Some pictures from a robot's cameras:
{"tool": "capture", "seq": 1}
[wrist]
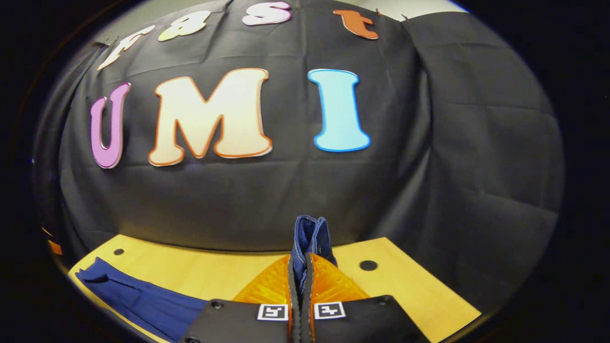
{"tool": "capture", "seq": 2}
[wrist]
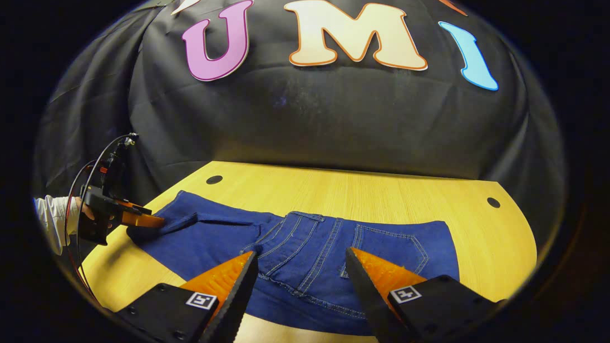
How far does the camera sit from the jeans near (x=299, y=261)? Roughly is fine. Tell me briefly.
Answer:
Looks like 22 centimetres.
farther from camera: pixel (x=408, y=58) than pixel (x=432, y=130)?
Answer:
no
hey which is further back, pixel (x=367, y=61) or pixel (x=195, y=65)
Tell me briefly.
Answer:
Probably pixel (x=195, y=65).
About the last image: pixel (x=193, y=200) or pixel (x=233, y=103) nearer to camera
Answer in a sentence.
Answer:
Pixel (x=193, y=200) is nearer the lens.
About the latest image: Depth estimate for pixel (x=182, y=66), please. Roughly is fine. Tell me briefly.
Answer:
Around 46 centimetres.
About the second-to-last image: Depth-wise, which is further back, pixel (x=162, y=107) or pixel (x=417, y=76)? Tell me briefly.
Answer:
Pixel (x=417, y=76).
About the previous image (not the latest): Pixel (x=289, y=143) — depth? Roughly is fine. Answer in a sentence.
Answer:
It's about 57 centimetres away.
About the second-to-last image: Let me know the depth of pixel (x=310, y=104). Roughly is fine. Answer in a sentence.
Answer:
I'd say 56 centimetres.
